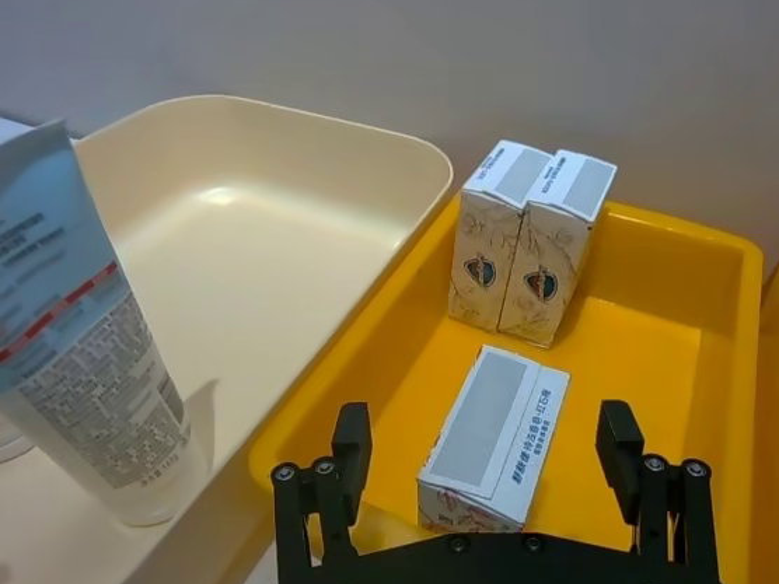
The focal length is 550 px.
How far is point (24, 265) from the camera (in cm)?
17.6
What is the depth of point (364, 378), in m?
0.27
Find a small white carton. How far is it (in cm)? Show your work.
Pixel: (478, 481)
Opposite edges: (441, 431), (542, 464)
Span in pixels = √((542 - 441)² + (464 - 431)²) = 106 px
Actual span ≈ 3.4 cm
Distance = focal length · actual span / span in pixels = 550 · 3.4 / 106 = 17.6 cm
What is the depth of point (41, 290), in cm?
18.1
